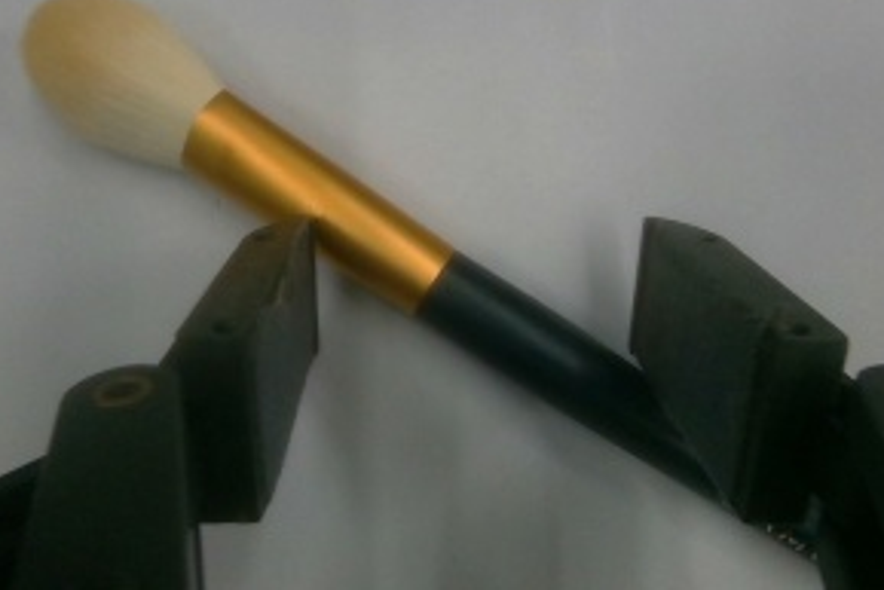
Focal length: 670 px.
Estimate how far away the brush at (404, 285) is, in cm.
10.9
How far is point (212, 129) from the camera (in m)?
0.107
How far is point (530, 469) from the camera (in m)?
0.107
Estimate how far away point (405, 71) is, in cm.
12.3
